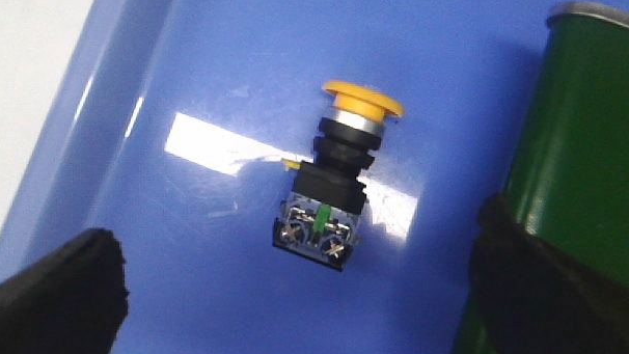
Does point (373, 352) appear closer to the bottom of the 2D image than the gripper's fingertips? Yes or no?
Yes.
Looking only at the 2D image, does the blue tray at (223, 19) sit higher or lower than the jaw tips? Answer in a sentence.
The blue tray at (223, 19) is higher in the 2D image.
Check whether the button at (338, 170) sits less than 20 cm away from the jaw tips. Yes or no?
Yes
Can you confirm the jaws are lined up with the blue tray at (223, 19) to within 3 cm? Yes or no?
No
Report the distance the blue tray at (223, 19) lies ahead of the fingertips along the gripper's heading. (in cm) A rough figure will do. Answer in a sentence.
The approach depth from the fingertips to the blue tray at (223, 19) is about 15 cm.
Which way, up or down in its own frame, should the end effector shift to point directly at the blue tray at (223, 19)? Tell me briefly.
Shift up.
